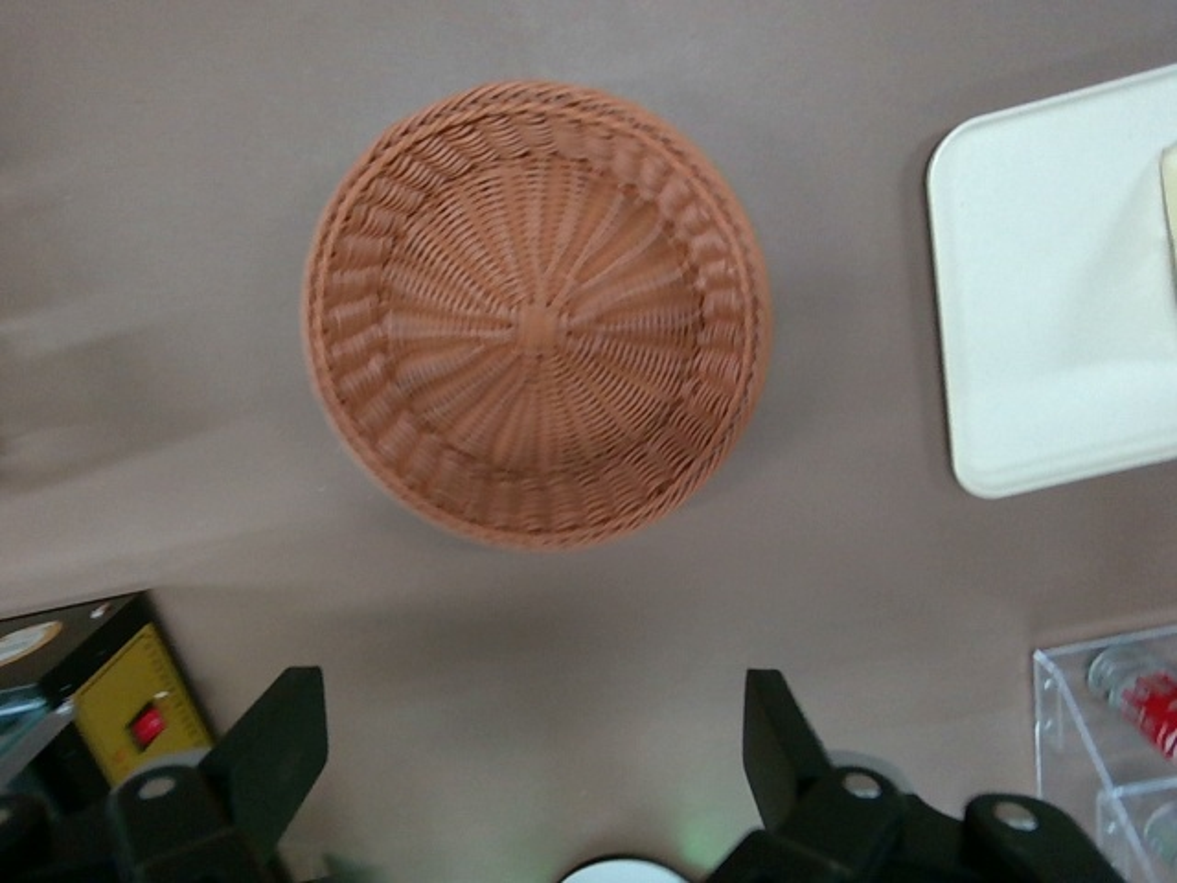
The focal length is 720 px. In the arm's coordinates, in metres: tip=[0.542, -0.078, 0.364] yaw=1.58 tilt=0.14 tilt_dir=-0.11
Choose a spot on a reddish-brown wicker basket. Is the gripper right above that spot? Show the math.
Reddish-brown wicker basket: at (537, 322)
Going straight down, the gripper lands at: (581, 373)
Gap right in the image: about -0.029 m
Gap up in the image: about 0.035 m
Image right, in the arm's axes = (cos(yaw), sin(yaw)) = (cos(1.58), sin(1.58)) = (-0.009, 1.000)
Image up, in the arm's axes = (-sin(yaw), cos(yaw)) = (-1.000, -0.009)
Move = gap right * image right + gap up * image up = -0.029 * (-0.009, 1.000) + 0.035 * (-1.000, -0.009) = (-0.035, -0.029) m
Target = tip + move = (0.542, -0.078) + (-0.035, -0.029) = (0.507, -0.107) m
Distance to move = sqrt((-0.035)^2 + (-0.029)^2) = 0.045 m
Lined up (within 0.02 m)? 0.045 >= 0.02, so no
